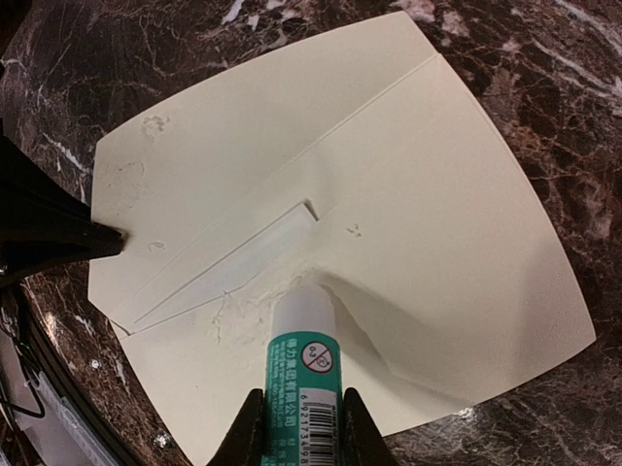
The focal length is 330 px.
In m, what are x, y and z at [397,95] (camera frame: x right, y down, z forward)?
(0.031, -0.044, 0.098)

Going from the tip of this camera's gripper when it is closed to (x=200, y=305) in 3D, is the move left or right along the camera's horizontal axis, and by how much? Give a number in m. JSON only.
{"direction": "left", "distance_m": 0.046}

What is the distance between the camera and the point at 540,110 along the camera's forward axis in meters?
0.079

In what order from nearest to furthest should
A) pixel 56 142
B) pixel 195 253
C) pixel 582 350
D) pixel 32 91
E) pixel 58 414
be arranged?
pixel 582 350 → pixel 195 253 → pixel 56 142 → pixel 32 91 → pixel 58 414

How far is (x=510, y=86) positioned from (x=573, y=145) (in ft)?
0.089

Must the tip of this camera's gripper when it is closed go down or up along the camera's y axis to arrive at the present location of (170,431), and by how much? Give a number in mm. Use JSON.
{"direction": "down", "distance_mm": 74}

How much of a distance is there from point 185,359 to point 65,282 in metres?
0.135

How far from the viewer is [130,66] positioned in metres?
0.150

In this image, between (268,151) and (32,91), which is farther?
(32,91)

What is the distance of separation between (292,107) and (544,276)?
10.3 cm

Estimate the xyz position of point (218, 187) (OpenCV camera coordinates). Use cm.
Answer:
(-3.4, -1.8, 13.0)

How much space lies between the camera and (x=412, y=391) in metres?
0.108

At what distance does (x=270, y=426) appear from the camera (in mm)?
73

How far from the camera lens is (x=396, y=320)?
10.8cm

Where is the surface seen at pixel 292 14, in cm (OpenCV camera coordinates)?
(-0.4, -8.4, 10.9)

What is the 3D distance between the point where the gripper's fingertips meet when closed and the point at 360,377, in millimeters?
31

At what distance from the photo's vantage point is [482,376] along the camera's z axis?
9.7 cm

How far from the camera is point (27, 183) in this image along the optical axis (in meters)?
0.104

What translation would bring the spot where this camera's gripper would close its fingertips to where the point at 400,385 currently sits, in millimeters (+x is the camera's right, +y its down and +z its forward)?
(36, 4, 16)

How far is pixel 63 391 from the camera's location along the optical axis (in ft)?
0.837

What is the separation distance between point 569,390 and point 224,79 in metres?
0.178

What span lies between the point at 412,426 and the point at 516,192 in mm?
93

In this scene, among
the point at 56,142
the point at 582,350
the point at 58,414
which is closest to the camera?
the point at 582,350

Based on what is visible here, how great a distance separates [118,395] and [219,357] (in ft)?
0.415

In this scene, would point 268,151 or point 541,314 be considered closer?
point 541,314

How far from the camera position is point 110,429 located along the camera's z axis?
0.719ft

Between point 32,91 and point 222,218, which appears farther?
point 32,91
